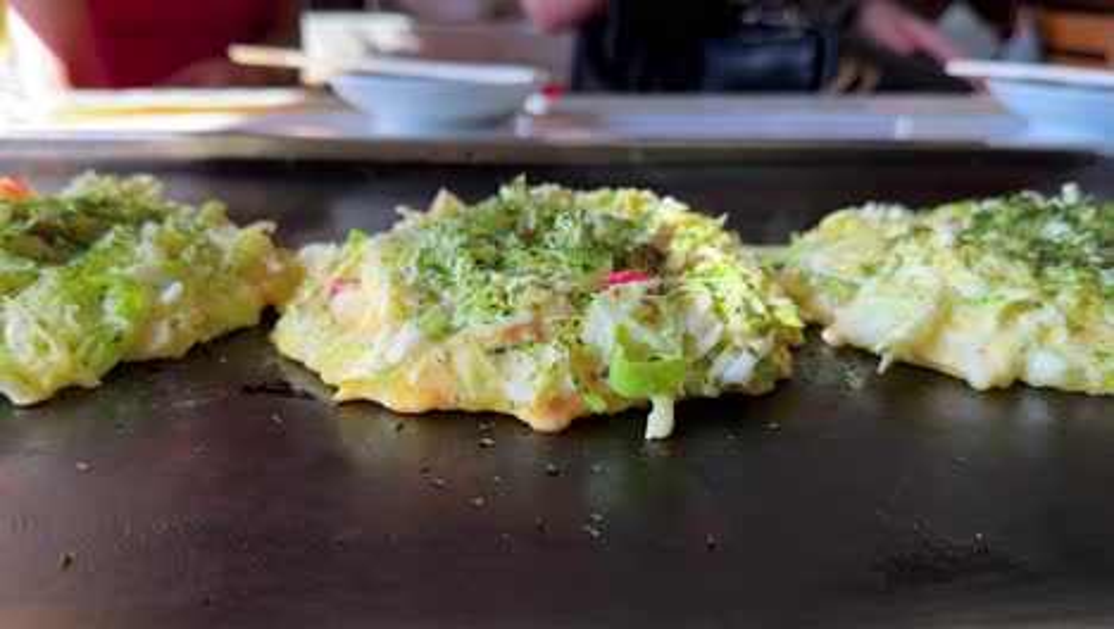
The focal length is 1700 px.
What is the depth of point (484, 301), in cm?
86.2
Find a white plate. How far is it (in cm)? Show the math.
Location: (439, 96)
Edge pixels: (343, 98), (541, 84)
Apparent size = sqrt((541 - 343)**2 + (98 - 84)**2) = 198 px
True size ~ 14.0 cm
Depth = focal length * true size / apparent size = 1700 * 14.0 / 198 = 120.2 cm
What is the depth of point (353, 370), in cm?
85.7
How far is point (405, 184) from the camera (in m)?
1.172
